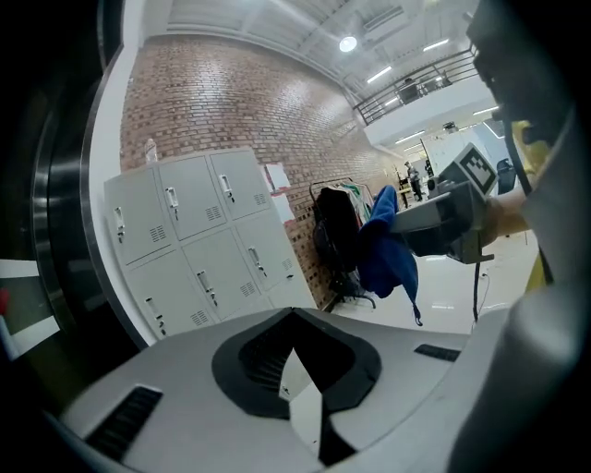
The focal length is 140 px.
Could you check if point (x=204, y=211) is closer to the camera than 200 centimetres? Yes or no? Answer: Yes.
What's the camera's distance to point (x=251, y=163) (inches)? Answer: 31.6 inches.
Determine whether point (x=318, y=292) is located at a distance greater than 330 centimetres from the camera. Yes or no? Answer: No.
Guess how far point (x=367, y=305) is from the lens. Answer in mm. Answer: Depth: 1463 millimetres.
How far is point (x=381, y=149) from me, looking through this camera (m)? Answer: Depth: 3.810 metres.
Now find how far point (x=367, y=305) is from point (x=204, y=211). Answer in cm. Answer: Approximately 183.0 centimetres.
